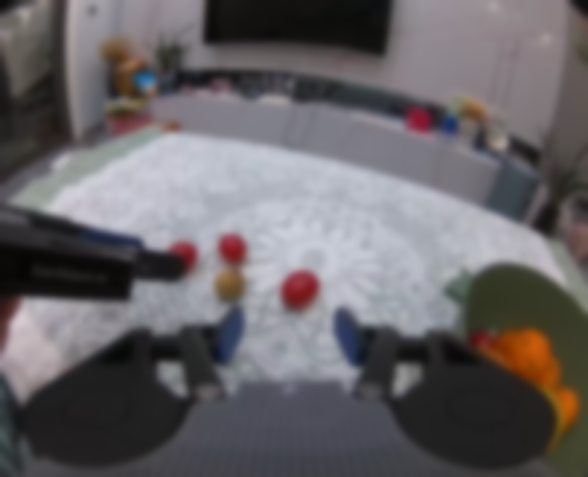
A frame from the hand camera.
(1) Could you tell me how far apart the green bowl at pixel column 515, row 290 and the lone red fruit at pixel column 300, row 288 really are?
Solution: 20.5 cm
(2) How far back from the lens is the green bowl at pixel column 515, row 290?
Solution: 19.0 cm
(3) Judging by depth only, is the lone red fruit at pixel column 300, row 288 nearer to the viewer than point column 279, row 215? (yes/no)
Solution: yes
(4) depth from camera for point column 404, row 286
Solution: 27.4 cm
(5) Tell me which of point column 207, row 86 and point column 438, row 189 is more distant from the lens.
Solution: point column 207, row 86
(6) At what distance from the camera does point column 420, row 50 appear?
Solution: 118.2 cm
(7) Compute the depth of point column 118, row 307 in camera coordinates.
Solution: 21.7 cm
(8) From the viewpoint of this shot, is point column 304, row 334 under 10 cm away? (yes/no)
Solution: no
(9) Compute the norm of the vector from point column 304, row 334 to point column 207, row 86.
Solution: 214.0 cm
